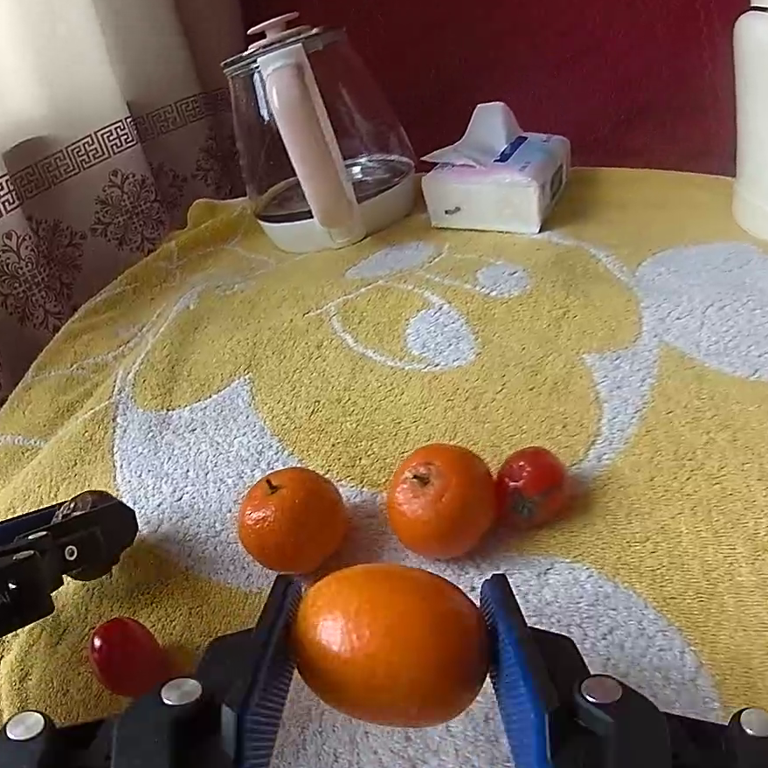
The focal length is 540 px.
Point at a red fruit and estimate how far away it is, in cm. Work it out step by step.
Position in the image: (530, 484)
Edges: (527, 448), (536, 526)
Apparent size = √((536 - 527)² + (526 - 448)²) = 79 px
Real size ≈ 2.7 cm
Distance = focal length × real size / apparent size = 540 × 2.7 / 79 = 18.5 cm
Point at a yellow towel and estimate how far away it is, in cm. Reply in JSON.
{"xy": [758, 421], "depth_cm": 19.4}
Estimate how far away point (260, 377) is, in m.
0.304
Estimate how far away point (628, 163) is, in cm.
71.6
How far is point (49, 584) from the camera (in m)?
0.143
